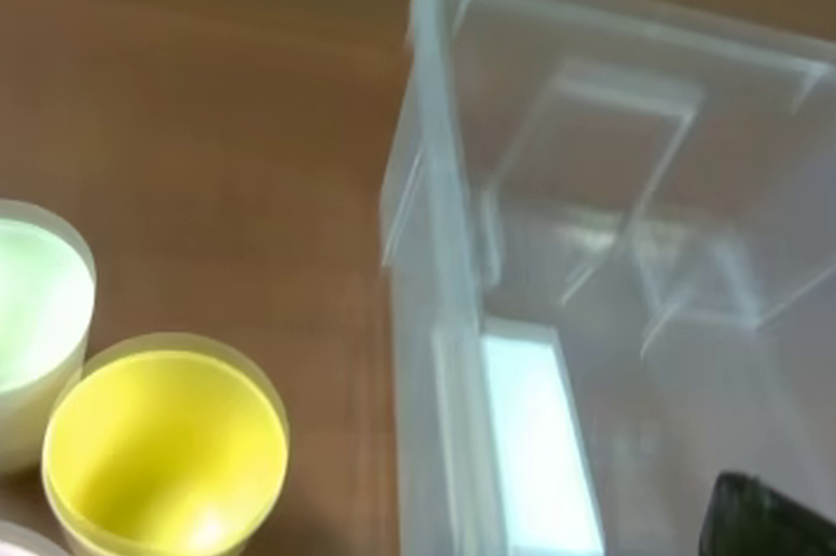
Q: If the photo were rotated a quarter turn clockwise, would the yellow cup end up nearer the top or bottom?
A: top
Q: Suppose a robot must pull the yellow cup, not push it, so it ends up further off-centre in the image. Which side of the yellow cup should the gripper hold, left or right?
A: left
